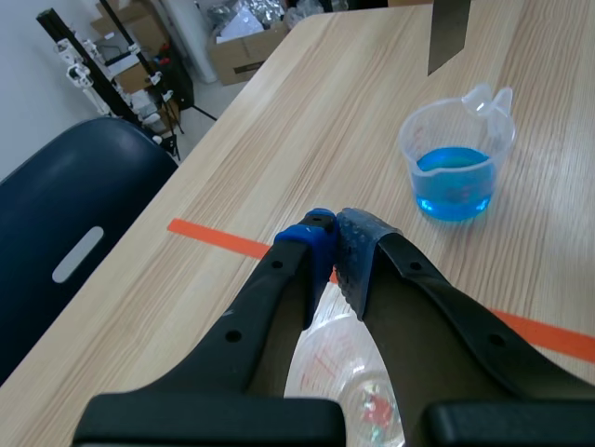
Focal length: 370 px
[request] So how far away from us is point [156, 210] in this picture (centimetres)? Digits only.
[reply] 50.8
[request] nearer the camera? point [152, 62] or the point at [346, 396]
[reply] point at [346, 396]
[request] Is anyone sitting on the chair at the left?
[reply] No, nobody is
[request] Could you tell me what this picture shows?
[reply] A dark gripper reaches over a light wood-grain table with an orange strip, a clear cup of blue liquid and another clear container, with a dark chair and cardboard boxes beyond.
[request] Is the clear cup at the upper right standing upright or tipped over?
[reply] Standing upright
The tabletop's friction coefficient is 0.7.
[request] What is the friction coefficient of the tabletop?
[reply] The tabletop's friction coefficient is 0.7.
